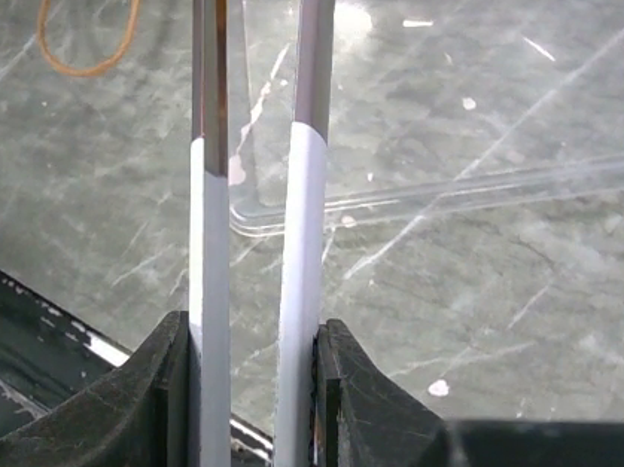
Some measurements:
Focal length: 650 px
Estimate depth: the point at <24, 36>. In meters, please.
0.458 m

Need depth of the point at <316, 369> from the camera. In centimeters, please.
13.4 cm

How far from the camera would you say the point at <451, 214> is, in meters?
0.365 m

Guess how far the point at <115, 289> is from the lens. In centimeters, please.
41.5 cm

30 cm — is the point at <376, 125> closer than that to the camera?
no

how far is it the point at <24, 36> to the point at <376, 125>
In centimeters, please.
26.6 cm

